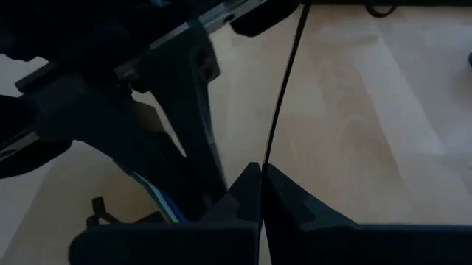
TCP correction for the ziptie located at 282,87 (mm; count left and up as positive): -31, +17
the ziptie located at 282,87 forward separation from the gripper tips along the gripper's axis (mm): 128
